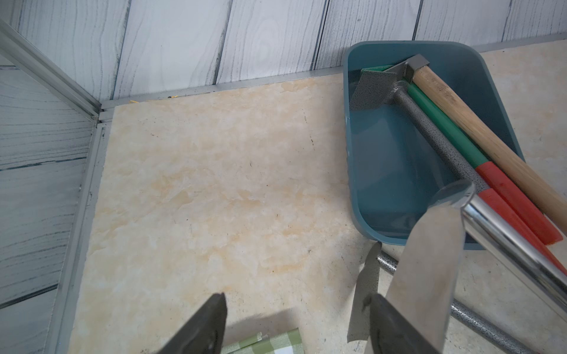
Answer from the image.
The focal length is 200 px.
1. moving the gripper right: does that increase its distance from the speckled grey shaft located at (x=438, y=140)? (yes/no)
No
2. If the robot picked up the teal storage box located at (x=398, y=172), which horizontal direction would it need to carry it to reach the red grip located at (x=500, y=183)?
Right
